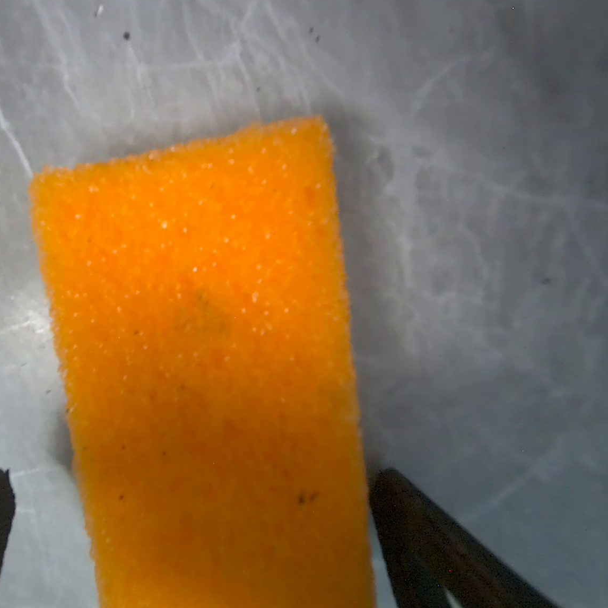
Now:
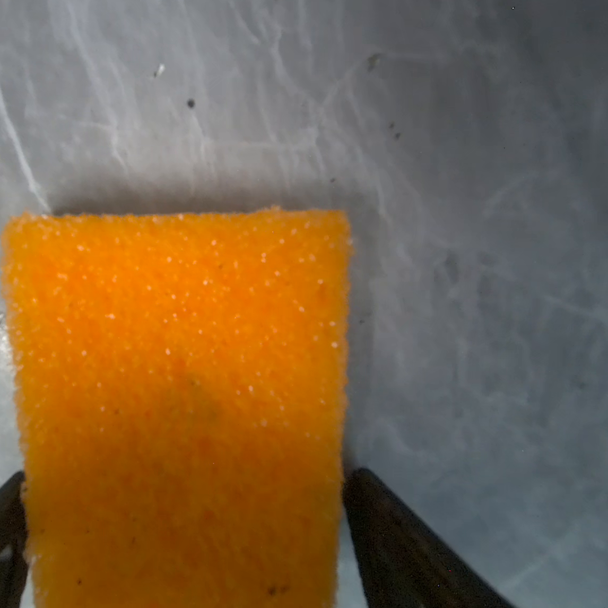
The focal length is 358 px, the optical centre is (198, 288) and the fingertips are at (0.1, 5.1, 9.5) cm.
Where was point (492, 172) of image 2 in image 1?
[418, 62]
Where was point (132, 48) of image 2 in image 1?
out of view
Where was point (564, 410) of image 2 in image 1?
[529, 309]
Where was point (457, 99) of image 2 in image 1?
out of view
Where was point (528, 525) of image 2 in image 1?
[501, 439]
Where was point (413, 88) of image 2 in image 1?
out of view
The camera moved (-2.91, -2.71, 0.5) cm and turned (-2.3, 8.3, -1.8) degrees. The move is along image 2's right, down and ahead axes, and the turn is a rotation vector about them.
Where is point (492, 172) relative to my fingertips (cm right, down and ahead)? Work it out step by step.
Same point in image 1: (418, 62)
Lens distortion: small
Without the rotation = (418, 62) rotated by (2.3, -8.3, 1.8) degrees = (363, 65)
Parallax in x = 363 - 492 = -129 px
Pixels from centre = 363 - 198 = 165 px
Depth = (focal length · move right - pixels from centre · move ahead) / parallax = (358 · (-2.91) - 165 · 0.5) / (-129) = (-1041.78 - 82.5) / (-129) = -1124.28 / (-129) = 8.7 cm
Right of the camera ≈ 7.1 cm
Down from the camera ≈ -2.6 cm
Offset = (right, down, depth) - fingertips = (7.1, -2.6, 8.7) - (0.1, 5.1, 9.5) = (7.0, -7.7, -0.8) cm
Would closing now pinch that exact spot? no
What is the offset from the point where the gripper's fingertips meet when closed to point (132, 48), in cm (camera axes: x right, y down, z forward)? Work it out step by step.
Same point in image 1: out of view, so can't triangulate
Depth by eye ≈ 8.3 cm
Right of the camera ≈ -1.6 cm
Down from the camera ≈ -5.2 cm
Offset = (right, down, depth) - fingertips = (-1.6, -5.2, 8.3) - (0.1, 5.1, 9.5) = (-1.7, -10.3, -1.2) cm
Would closing now pinch that exact spot? no
